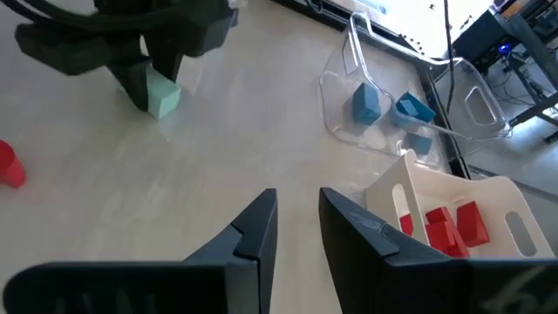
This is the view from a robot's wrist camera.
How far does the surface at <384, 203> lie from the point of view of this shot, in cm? ~32.4 centimeters.
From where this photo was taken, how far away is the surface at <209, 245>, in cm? ~6.4 centimeters.
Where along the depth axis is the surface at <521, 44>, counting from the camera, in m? ~2.914 meters.
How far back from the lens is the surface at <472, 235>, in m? ~0.369 meters.
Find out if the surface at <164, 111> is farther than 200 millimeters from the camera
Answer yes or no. Yes.
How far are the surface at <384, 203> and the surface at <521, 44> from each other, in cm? ~373.9 centimeters.
